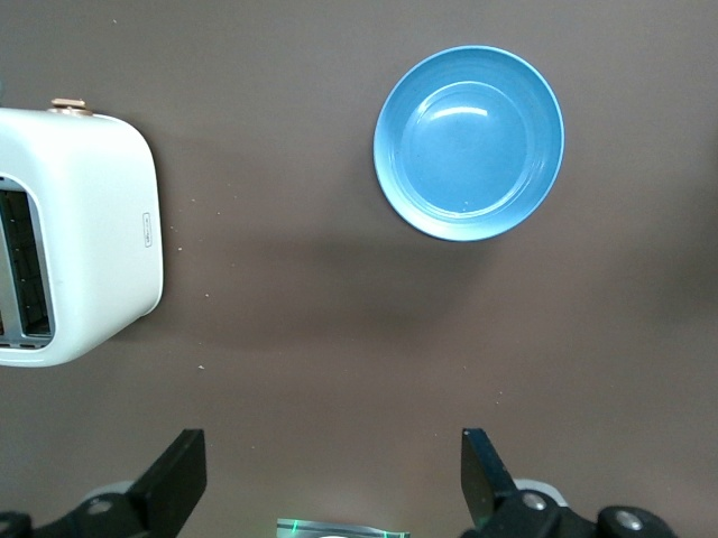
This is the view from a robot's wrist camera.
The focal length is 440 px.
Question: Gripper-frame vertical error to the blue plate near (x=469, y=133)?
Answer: up 18.6 centimetres

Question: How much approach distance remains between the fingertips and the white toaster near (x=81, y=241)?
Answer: 21.1 centimetres

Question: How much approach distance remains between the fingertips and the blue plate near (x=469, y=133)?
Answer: 32.4 centimetres

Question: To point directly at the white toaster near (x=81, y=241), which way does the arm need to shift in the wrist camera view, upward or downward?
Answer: up

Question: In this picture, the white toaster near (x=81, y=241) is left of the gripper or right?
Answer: left

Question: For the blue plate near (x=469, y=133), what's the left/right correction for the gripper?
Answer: right 12.5 centimetres

